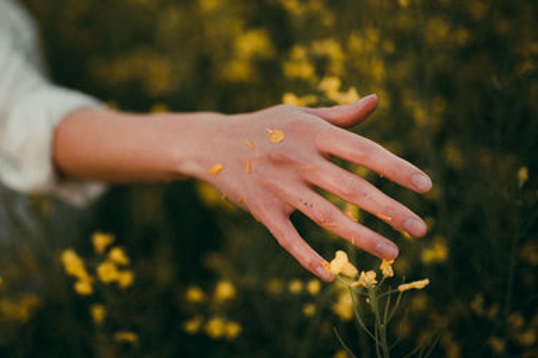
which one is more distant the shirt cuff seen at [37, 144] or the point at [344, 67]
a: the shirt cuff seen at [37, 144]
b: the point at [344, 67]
b
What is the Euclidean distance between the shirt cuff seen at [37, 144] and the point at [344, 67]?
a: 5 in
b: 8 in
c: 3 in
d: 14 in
d
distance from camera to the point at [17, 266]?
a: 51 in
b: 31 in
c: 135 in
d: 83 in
b
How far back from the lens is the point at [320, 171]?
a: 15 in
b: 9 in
a
